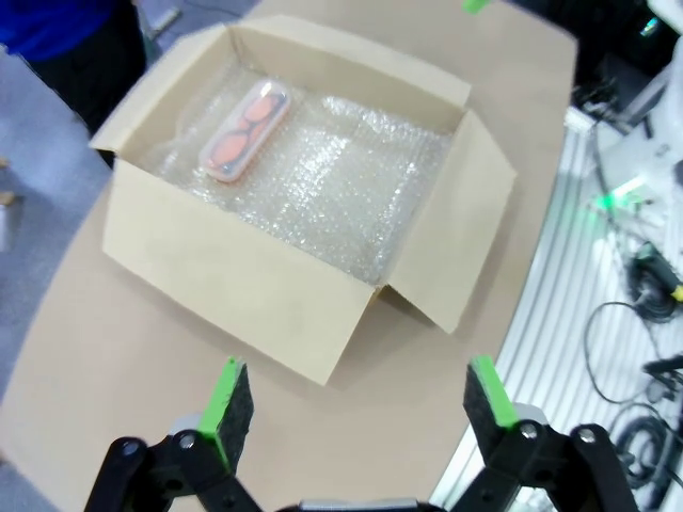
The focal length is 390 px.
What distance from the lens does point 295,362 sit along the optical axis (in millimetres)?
410

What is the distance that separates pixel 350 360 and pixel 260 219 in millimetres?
207

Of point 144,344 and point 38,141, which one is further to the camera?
point 38,141

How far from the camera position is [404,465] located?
0.413 metres

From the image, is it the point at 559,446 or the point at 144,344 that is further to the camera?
the point at 144,344

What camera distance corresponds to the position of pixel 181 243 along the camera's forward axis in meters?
0.406

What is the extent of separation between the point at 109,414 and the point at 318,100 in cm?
52.4

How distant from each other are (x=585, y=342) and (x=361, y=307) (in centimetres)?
49.8

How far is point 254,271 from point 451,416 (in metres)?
0.288

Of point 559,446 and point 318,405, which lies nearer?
point 559,446

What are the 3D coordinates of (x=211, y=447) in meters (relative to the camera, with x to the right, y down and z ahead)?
(-0.034, 0.049, 0.090)

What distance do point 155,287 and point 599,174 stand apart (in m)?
0.868

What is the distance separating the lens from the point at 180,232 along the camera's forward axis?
1.317 ft

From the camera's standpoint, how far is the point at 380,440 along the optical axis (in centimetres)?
42.1

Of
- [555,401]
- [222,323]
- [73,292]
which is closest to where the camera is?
[222,323]

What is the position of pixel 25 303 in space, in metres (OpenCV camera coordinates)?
(-1.427, 0.188, 1.319)

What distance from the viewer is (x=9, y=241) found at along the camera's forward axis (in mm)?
1391

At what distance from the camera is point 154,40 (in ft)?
5.590

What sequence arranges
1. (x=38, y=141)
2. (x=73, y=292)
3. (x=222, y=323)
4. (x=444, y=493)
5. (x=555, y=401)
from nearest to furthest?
(x=222, y=323)
(x=73, y=292)
(x=444, y=493)
(x=555, y=401)
(x=38, y=141)

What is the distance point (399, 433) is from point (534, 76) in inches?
24.74

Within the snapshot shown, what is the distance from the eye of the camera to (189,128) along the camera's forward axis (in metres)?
0.497

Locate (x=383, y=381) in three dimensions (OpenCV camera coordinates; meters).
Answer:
(0.050, 0.141, 0.441)

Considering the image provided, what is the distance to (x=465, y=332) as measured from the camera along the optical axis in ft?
1.507
